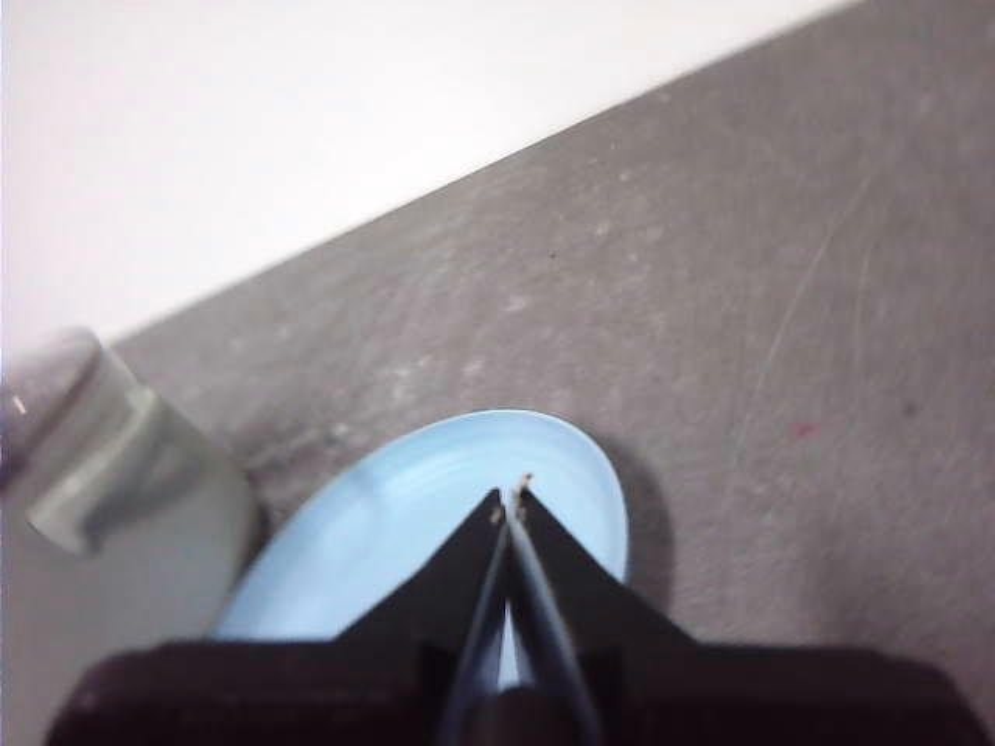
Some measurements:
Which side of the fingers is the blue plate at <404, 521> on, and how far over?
52 millimeters to the left
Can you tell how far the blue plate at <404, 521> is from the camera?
approx. 353 millimeters
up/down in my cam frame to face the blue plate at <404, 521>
down
